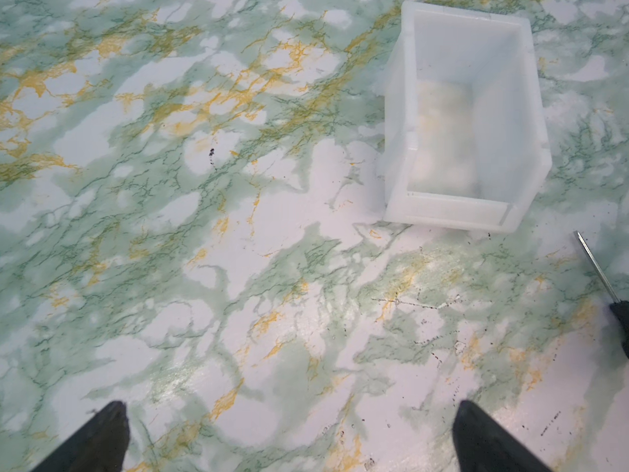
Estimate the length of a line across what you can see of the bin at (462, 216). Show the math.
Real size ≈ 18.6 cm
Edge pixels: (461, 228), (476, 11)
Size in the image = √((476 − 461)² + (228 − 11)²) = 218 px
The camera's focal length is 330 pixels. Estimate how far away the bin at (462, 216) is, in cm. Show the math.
Distance from the camera = focal length × real size ÷ size in the image = 330 × 18.6 ÷ 218 = 28.2 cm
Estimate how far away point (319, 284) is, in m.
0.307
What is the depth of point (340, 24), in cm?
39.0
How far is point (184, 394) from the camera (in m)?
0.275
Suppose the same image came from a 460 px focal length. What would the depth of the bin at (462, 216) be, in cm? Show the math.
Distance from the camera = focal length × real size ÷ size in the image = 460 × 18.6 ÷ 218 = 39.2 cm
